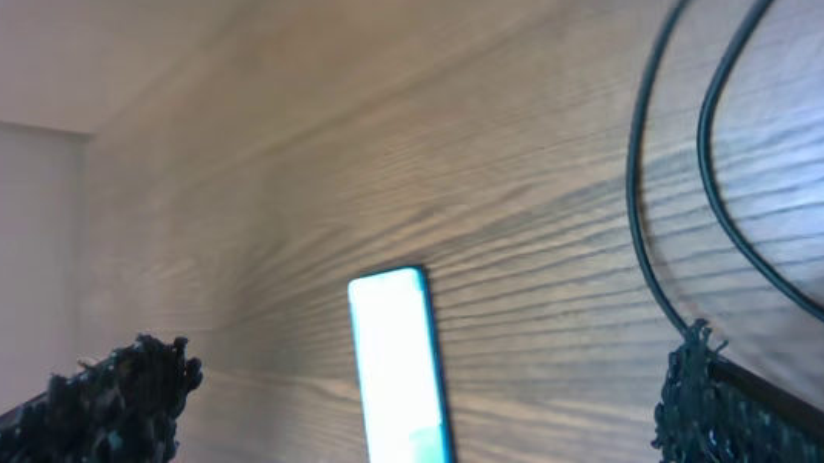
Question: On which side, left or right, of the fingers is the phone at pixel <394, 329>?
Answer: I'm going with left.

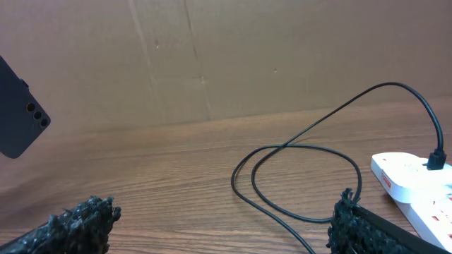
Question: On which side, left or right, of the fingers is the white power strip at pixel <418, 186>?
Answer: I'm going with right.

